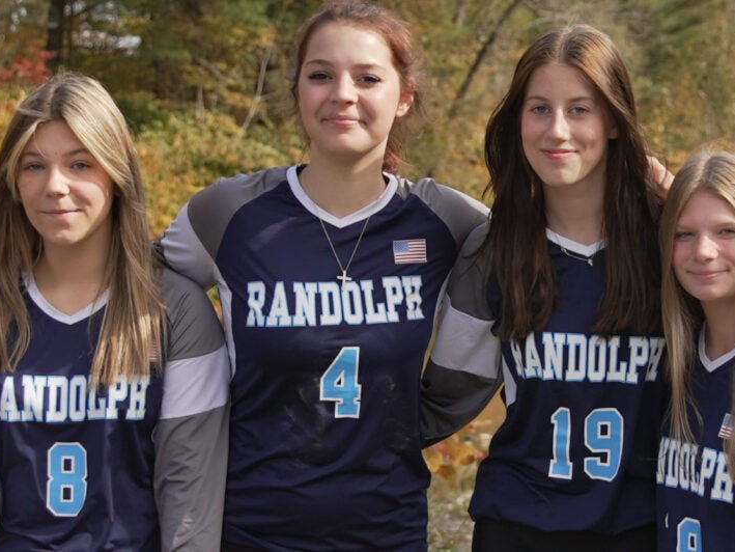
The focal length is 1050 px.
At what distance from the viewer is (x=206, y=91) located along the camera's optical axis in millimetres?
18726

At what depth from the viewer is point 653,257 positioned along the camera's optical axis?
9.84ft

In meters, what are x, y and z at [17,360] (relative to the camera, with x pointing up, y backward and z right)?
(-0.22, -2.71, -0.91)

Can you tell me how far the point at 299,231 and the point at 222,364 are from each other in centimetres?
43

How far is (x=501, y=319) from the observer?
300 cm

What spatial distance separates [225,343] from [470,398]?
0.75m

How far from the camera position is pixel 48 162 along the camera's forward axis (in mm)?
2746

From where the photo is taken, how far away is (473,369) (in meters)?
3.07

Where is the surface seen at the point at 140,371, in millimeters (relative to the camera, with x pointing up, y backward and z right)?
(-250, -2722, -593)

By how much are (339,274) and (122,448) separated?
0.74 meters

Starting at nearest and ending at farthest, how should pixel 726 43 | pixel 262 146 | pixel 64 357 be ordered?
pixel 64 357
pixel 262 146
pixel 726 43

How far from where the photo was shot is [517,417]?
2.95 m

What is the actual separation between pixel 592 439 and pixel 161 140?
13616 mm

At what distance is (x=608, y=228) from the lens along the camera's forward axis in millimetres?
2985

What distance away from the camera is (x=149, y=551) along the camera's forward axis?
2.78 m

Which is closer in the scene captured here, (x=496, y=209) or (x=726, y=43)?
(x=496, y=209)

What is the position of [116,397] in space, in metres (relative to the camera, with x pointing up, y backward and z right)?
(-0.32, -2.71, -0.65)

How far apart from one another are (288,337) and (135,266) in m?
0.46

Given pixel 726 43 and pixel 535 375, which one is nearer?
pixel 535 375

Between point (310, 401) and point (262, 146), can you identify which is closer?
point (310, 401)

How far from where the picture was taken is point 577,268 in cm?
297

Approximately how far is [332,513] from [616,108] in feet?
4.46

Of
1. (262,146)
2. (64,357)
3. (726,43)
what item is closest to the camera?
(64,357)
